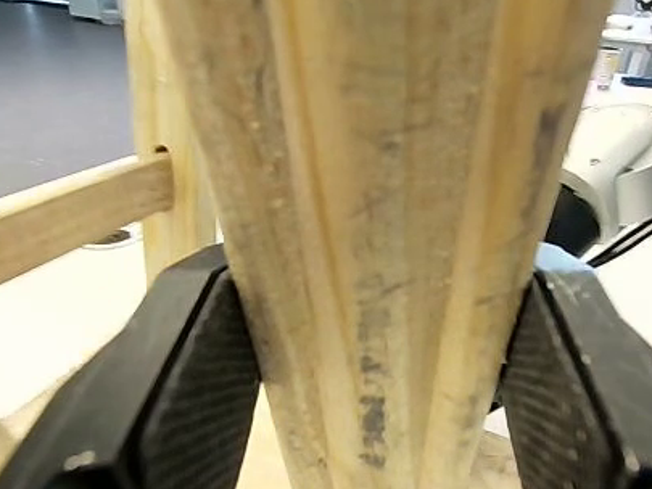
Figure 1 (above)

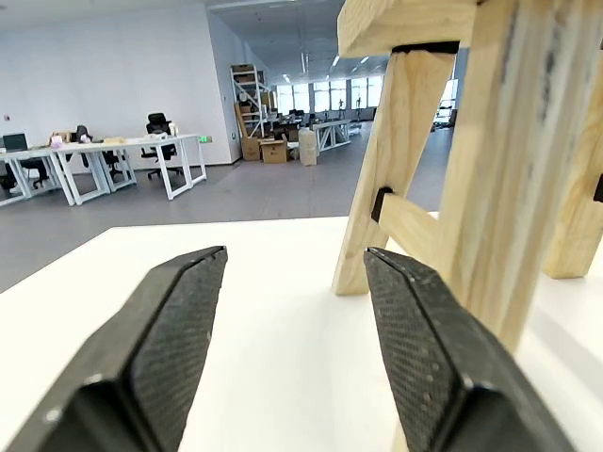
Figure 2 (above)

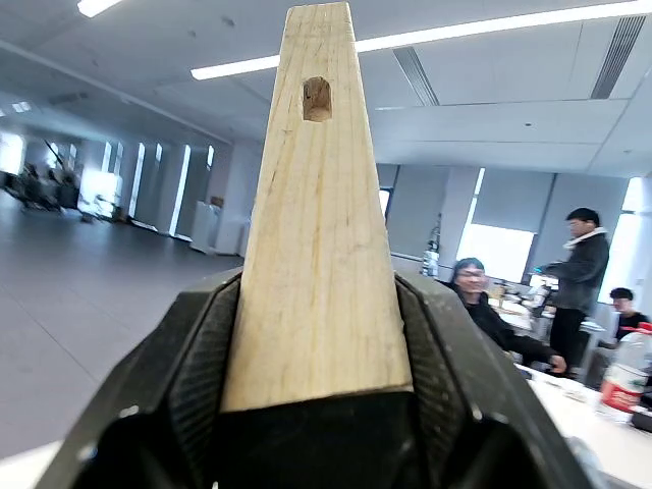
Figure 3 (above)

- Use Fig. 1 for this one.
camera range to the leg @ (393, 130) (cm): 5.4
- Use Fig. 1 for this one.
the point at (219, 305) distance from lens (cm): 7.3
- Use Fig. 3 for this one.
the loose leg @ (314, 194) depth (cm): 9.4
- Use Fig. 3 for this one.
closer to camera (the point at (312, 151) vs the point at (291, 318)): point at (291, 318)
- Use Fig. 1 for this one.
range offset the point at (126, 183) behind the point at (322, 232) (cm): 16.4
